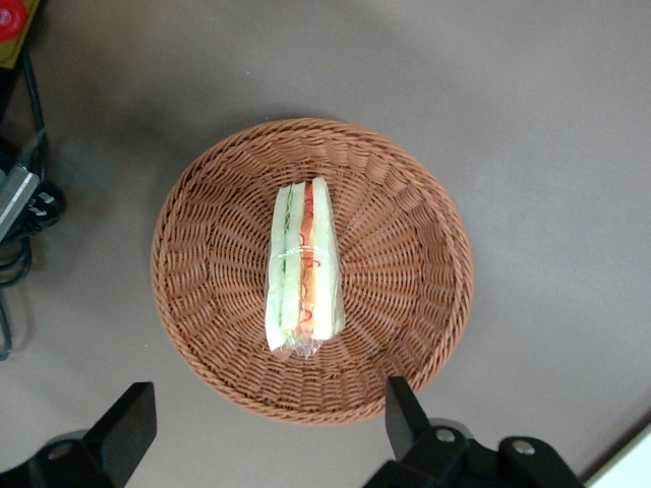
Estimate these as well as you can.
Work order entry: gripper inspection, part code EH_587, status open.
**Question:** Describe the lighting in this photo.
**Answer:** Soft and fairly dim, with faint shadows.

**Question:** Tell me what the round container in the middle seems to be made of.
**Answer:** It seems to be made of woven wicker or a similar material.

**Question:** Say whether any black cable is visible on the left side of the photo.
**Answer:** Yes, there is a black cable at the left edge.

**Question:** How far into the scene is the basket at 407,255, counting from the camera? Report lengths in mm. Answer in JSON.
**Answer:** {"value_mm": 384}

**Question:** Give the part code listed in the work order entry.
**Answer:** EH_587

